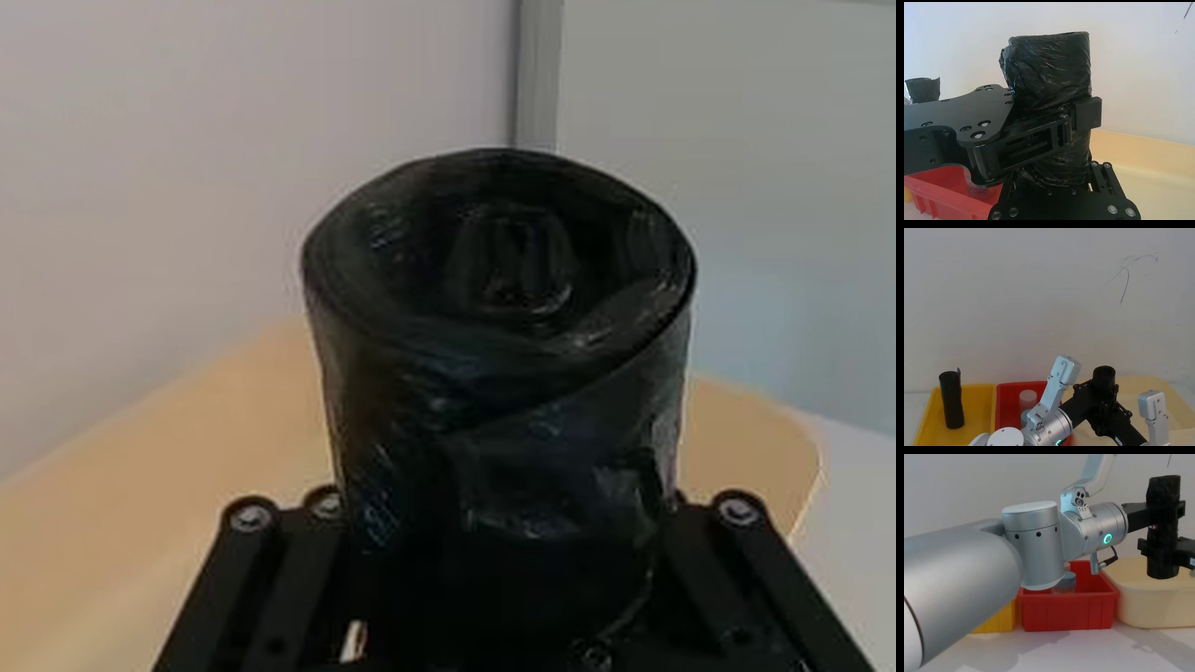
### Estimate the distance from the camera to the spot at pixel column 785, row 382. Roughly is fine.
Roughly 30 inches

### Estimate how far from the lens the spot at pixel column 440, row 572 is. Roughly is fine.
Roughly 5 inches

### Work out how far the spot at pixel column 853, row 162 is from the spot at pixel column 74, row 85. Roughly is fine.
Roughly 18 inches

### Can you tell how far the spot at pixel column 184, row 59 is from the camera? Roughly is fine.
Roughly 20 inches

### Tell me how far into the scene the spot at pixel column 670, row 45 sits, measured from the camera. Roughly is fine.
Roughly 28 inches

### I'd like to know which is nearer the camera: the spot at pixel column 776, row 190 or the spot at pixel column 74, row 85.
The spot at pixel column 74, row 85

